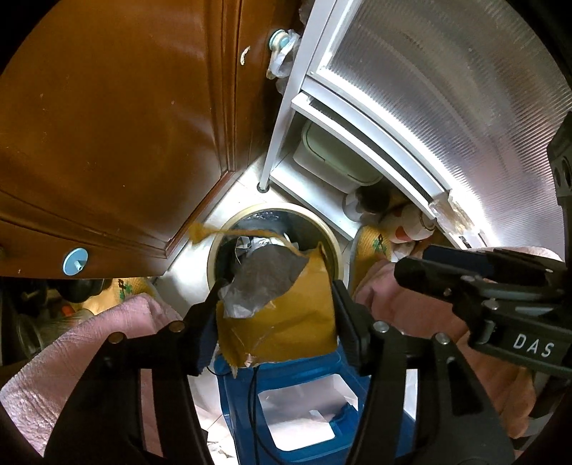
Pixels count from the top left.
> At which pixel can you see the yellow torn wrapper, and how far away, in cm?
(286, 318), 8.6cm
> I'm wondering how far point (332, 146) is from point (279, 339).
36.1cm
